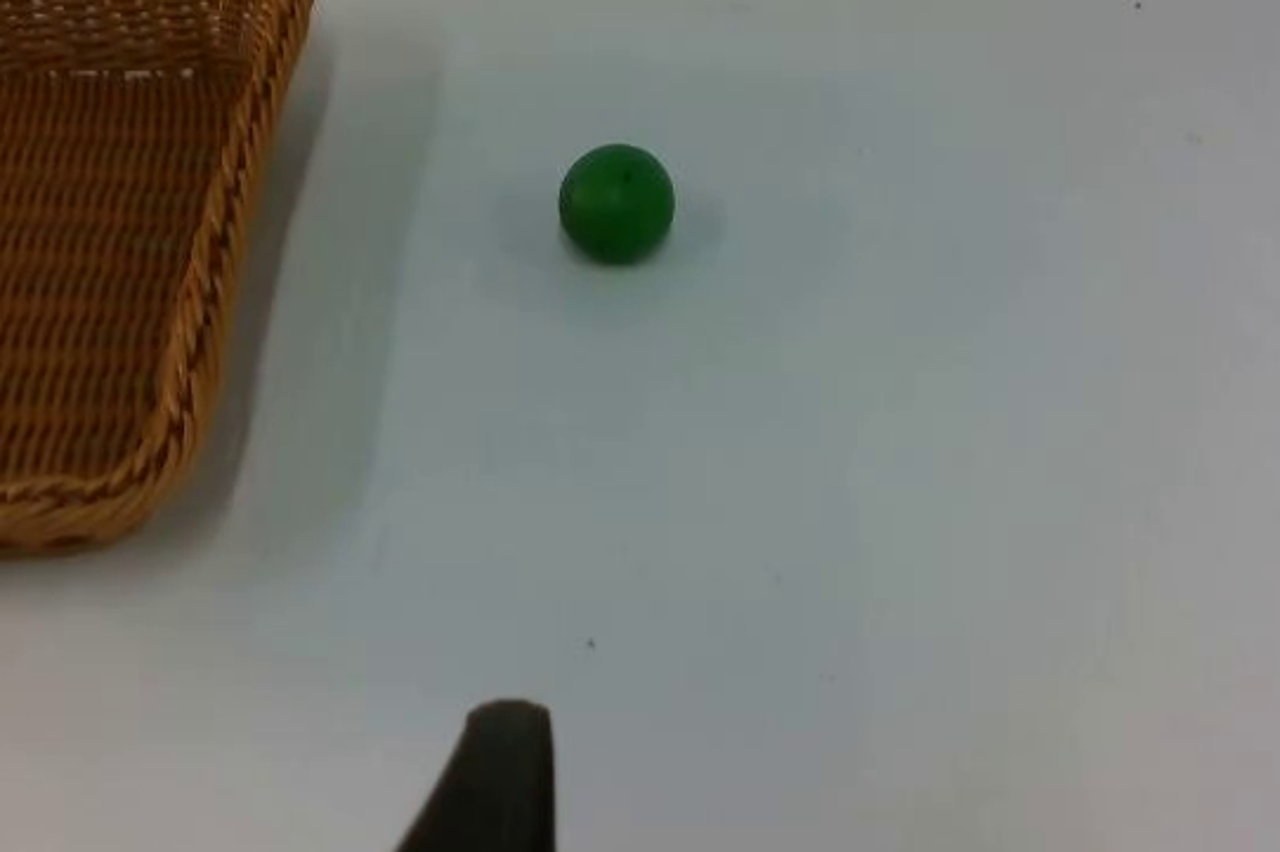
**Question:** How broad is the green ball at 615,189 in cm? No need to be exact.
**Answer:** 4 cm

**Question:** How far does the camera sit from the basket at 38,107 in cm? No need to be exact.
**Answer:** 60 cm

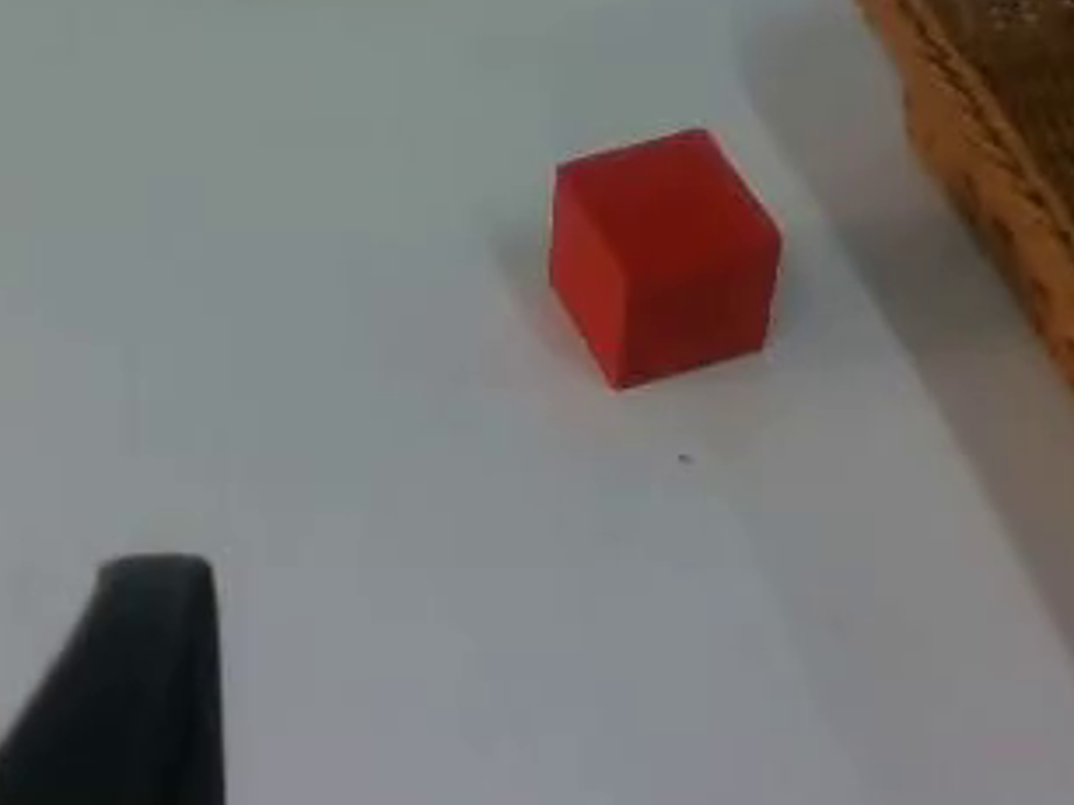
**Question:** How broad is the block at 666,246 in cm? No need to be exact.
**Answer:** 7 cm

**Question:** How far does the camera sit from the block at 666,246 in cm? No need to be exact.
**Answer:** 58 cm

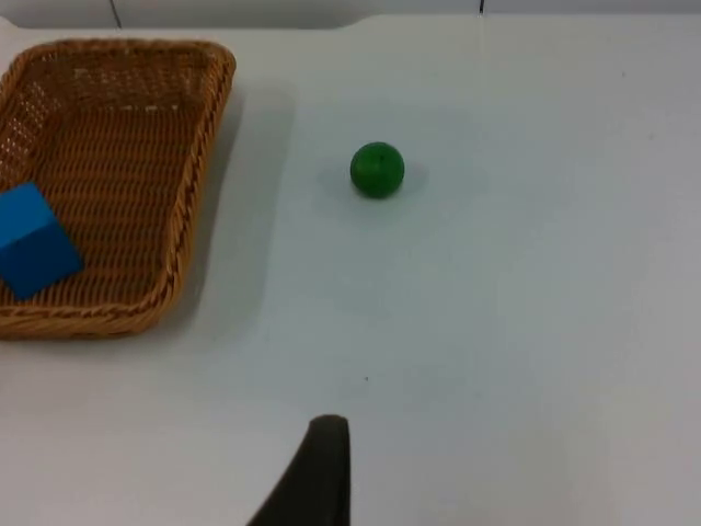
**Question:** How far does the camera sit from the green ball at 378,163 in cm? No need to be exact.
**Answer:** 52 cm

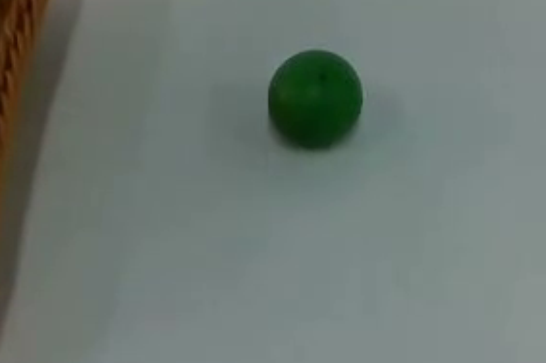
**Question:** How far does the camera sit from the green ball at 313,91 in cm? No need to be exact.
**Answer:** 53 cm

